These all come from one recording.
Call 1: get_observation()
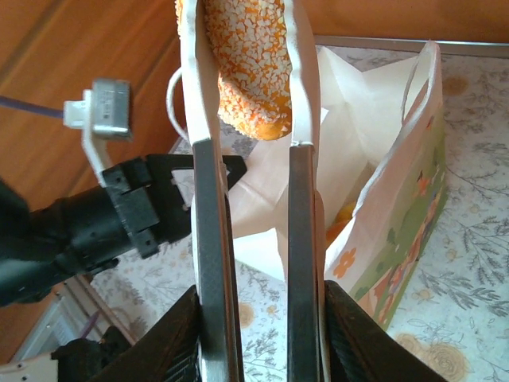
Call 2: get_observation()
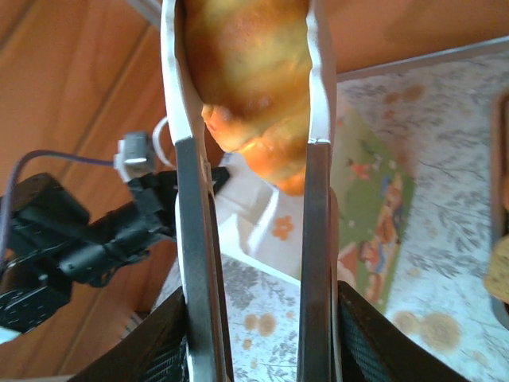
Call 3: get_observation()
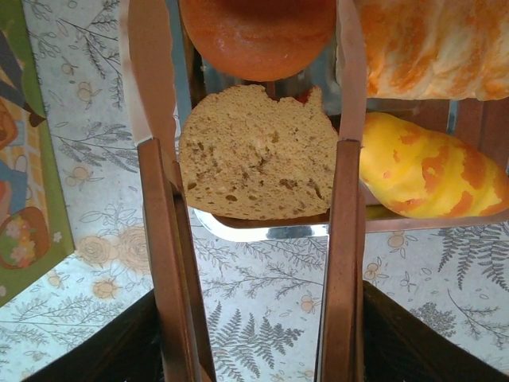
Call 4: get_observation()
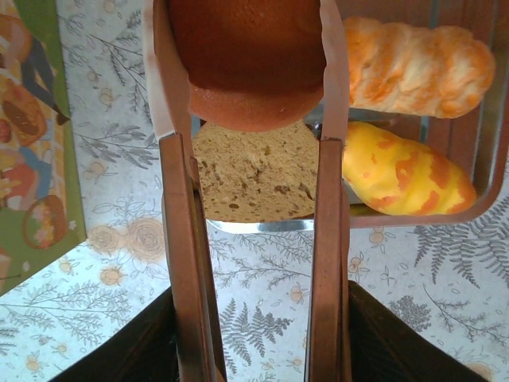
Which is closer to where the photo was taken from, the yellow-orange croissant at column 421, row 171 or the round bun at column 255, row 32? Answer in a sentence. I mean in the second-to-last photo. The closer one is the round bun.
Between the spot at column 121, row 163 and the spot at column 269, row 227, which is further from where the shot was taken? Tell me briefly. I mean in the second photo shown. The spot at column 121, row 163, I'd say.
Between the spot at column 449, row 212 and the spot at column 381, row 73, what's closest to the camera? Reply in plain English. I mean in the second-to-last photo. The spot at column 381, row 73, by the look of it.
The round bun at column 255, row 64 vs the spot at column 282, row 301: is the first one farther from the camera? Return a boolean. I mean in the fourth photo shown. false
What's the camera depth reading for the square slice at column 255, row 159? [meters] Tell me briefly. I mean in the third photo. Approximately 0.207 m.
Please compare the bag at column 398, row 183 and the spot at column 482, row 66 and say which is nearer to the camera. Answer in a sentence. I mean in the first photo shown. The nearer one is the bag at column 398, row 183.
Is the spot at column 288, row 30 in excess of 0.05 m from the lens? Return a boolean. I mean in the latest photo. true
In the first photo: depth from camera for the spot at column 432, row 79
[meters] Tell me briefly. 0.219 m.
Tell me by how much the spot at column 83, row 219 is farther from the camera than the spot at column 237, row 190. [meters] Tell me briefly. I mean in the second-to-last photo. Around 0.044 m, I think.
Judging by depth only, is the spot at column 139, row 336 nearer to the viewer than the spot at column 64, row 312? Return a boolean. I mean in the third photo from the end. true
